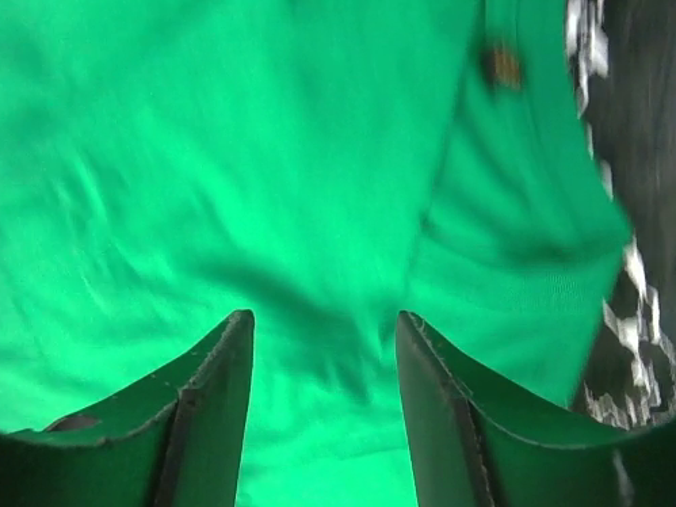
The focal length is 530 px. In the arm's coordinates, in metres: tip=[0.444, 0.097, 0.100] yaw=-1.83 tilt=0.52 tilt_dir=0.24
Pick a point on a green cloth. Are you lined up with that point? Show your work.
Green cloth: at (163, 128)
Spot straight below the gripper: (380, 219)
Offset right in the picture ≈ -0.095 m
Offset up in the picture ≈ 0.036 m
Picture right, in the arm's axes = (cos(yaw), sin(yaw)) = (cos(-1.83), sin(-1.83)) = (-0.256, -0.967)
Picture up, in the arm's axes = (-sin(yaw), cos(yaw)) = (0.967, -0.256)
Move = offset right × picture right + offset up × picture up = -0.095 × (-0.256, -0.967) + 0.036 × (0.967, -0.256) = (0.059, 0.083) m
Goal = tip + move = (0.444, 0.097) + (0.059, 0.083) = (0.503, 0.180) m
Distance to move = √(0.059² + 0.083²) = 0.102 m
Lined up (within 0.02 m)? 0.102 ≥ 0.02, so no
